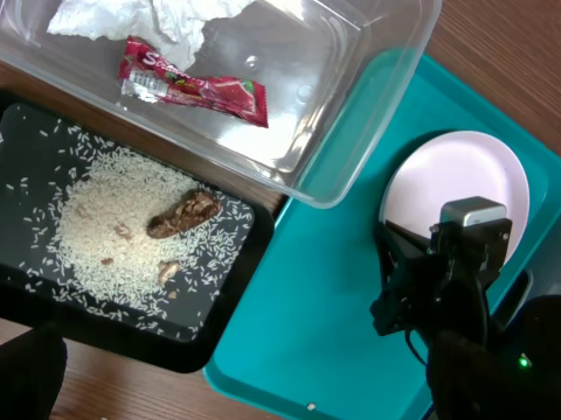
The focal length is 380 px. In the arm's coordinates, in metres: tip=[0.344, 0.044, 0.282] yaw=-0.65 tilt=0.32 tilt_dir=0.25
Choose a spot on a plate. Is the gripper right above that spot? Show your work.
Plate: pixel (463, 167)
Going straight down, the gripper lands at: (186, 185)
Error right in the picture: about 0.298 m
Error up in the picture: about 0.017 m
Picture right, in the arm's axes = (cos(yaw), sin(yaw)) = (cos(-0.65), sin(-0.65)) = (0.796, -0.605)
Picture up, in the arm's axes = (-sin(yaw), cos(yaw)) = (0.605, 0.796)
Move = error right * picture right + error up * picture up = 0.298 * (0.796, -0.605) + 0.017 * (0.605, 0.796) = (0.247, -0.167) m
Goal = tip + move = (0.344, 0.044) + (0.247, -0.167) = (0.591, -0.123) m
Distance to move = sqrt(0.247^2 + (-0.167)^2) = 0.298 m
Lined up (within 0.02 m)? 0.298 >= 0.02, so no
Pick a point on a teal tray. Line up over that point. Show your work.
Teal tray: pixel (302, 355)
Going straight down, the gripper lands at: (186, 185)
Error right in the picture: about 0.128 m
Error up in the picture: about -0.199 m
Picture right, in the arm's axes = (cos(yaw), sin(yaw)) = (cos(-0.65), sin(-0.65)) = (0.796, -0.605)
Picture up, in the arm's axes = (-sin(yaw), cos(yaw)) = (0.605, 0.796)
Move = error right * picture right + error up * picture up = 0.128 * (0.796, -0.605) + (-0.199) * (0.605, 0.796) = (-0.019, -0.236) m
Goal = tip + move = (0.344, 0.044) + (-0.019, -0.236) = (0.325, -0.192) m
Distance to move = sqrt((-0.019)^2 + (-0.236)^2) = 0.237 m
Already lined up (within 0.02 m)? 0.237 >= 0.02, so no
